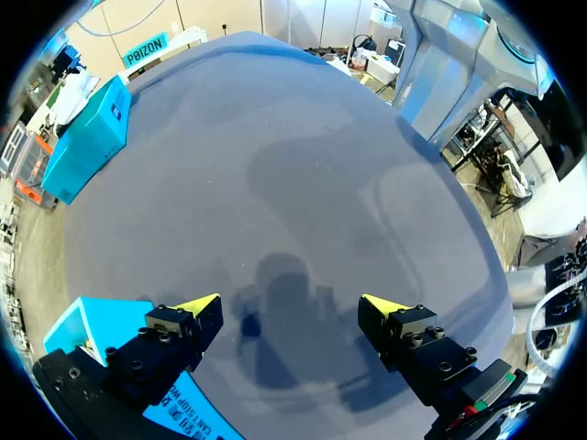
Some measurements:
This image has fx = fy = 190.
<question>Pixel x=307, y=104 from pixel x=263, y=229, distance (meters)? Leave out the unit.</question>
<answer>0.296</answer>
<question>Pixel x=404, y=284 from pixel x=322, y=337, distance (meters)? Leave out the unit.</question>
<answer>0.144</answer>
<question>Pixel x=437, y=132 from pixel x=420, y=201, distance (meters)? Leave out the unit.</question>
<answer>0.560</answer>
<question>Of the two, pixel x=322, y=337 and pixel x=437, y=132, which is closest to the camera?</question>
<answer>pixel x=322, y=337</answer>
